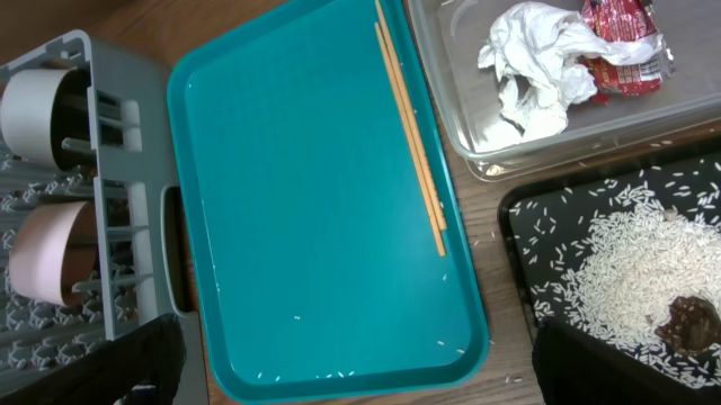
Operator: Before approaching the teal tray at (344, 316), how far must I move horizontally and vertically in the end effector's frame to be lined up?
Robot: 1.5 cm left; 18.9 cm down.
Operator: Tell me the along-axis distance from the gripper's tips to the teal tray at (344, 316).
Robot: 21.6 cm.
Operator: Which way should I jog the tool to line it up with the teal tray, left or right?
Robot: Left.
